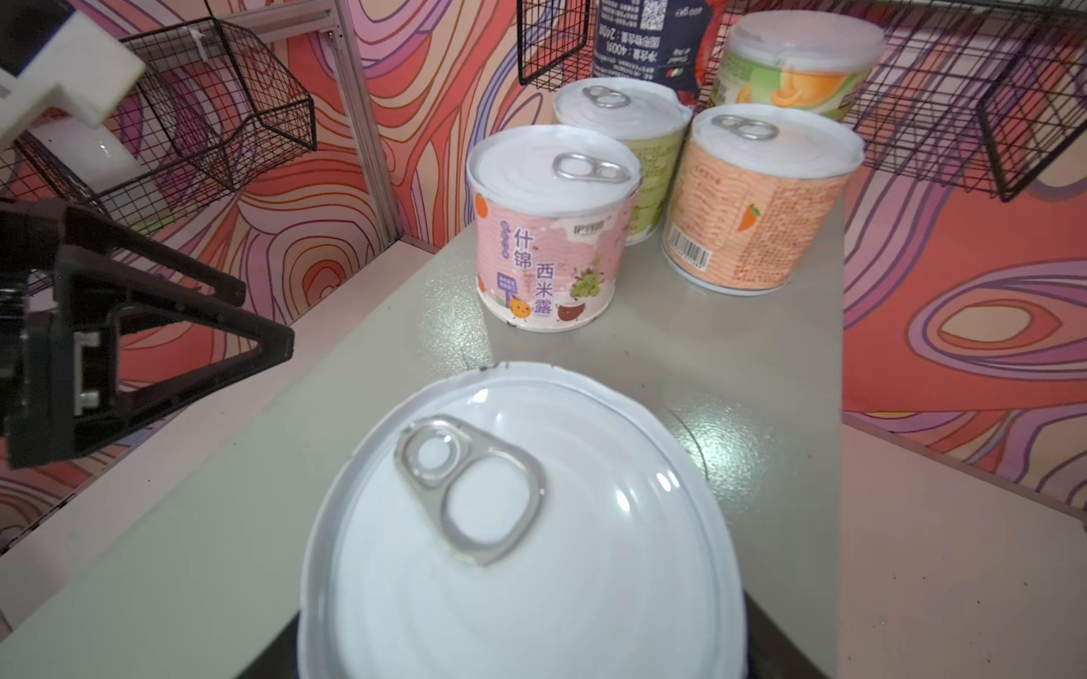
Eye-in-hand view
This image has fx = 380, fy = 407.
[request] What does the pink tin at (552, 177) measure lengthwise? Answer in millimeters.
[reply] 95 mm, roughly.
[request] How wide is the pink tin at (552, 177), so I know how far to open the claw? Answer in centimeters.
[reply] It measures about 6 cm.
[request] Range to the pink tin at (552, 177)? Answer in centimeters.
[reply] Roughly 16 cm from the viewpoint.
